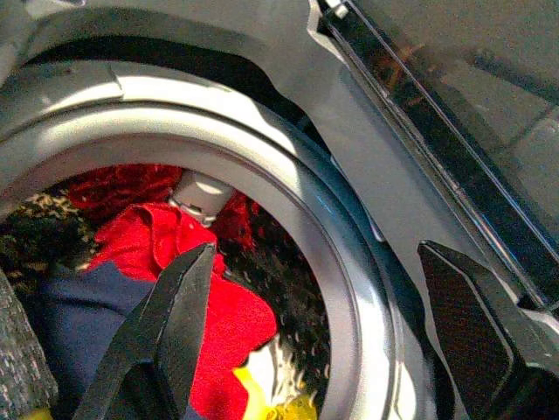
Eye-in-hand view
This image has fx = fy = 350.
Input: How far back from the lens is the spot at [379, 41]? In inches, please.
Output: The spot at [379, 41] sits about 12.5 in away.
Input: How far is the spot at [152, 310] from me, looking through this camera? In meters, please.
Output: Estimated at 0.077 m.
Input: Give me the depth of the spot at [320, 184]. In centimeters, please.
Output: Somewhere near 37.7 cm.
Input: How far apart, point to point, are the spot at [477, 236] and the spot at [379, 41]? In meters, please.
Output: The distance is about 0.190 m.
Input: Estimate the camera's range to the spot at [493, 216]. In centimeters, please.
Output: About 25.2 cm from the camera.
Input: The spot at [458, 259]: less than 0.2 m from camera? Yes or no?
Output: Yes
